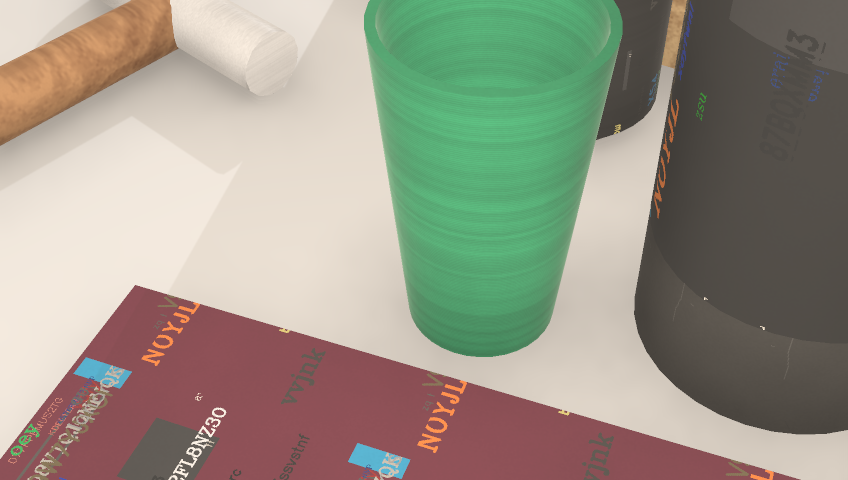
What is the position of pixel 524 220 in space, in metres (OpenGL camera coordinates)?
(0.027, 0.005, -0.305)

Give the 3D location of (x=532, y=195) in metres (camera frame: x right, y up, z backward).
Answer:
(0.028, 0.012, -0.298)

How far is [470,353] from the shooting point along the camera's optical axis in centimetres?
35.0

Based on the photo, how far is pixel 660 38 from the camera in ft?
1.327

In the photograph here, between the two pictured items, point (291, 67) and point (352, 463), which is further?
point (291, 67)

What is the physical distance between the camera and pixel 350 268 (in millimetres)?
378

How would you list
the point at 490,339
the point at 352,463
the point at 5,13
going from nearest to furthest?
the point at 352,463 → the point at 490,339 → the point at 5,13

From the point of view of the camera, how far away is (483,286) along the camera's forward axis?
0.324 metres

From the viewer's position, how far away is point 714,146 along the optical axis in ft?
0.928

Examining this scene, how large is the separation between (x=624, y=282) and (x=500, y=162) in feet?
0.340

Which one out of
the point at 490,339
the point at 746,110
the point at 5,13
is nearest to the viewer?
the point at 746,110

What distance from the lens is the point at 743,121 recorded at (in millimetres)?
271

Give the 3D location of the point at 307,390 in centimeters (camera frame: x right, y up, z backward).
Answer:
(-3.3, -4.3, -32.5)

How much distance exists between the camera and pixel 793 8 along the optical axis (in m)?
0.244

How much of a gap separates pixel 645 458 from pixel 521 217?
7.3 centimetres

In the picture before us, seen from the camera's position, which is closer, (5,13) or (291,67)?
(291,67)

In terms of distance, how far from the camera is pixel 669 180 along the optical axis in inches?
12.23

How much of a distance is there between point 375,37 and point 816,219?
11.6 cm

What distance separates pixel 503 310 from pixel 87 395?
121mm

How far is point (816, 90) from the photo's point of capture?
0.827 ft

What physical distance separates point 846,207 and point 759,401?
0.076 meters

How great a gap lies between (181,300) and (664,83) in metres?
0.212
